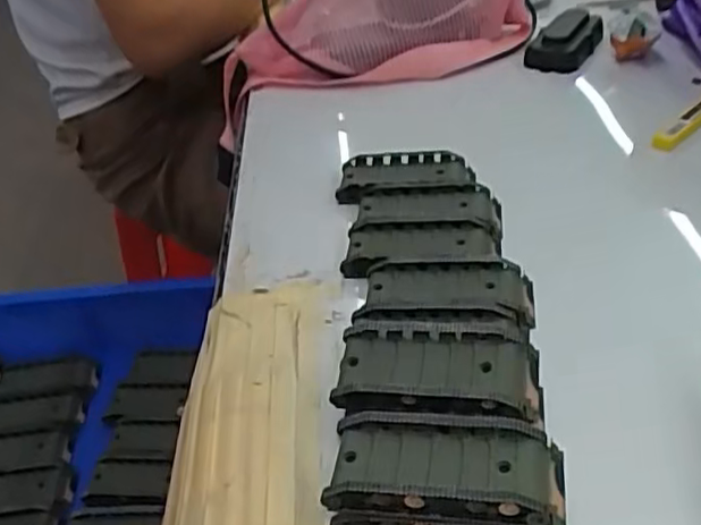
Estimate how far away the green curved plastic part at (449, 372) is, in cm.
36.4
